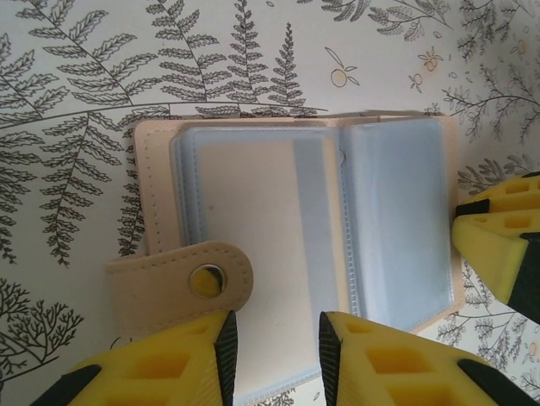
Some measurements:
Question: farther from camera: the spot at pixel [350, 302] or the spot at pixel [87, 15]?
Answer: spot at pixel [350, 302]

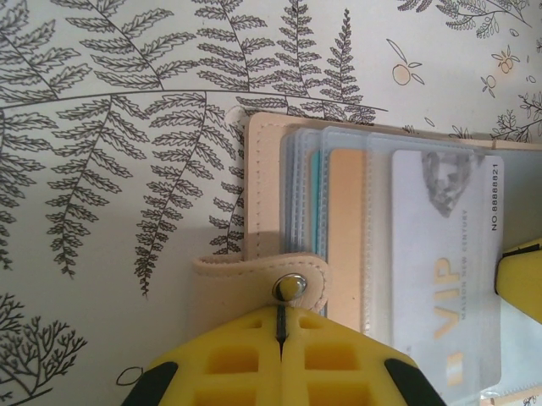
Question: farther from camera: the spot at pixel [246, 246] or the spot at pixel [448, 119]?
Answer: spot at pixel [448, 119]

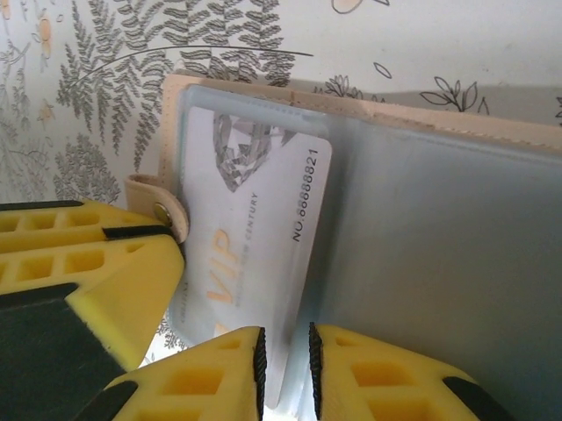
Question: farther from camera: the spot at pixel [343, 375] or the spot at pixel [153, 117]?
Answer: spot at pixel [153, 117]

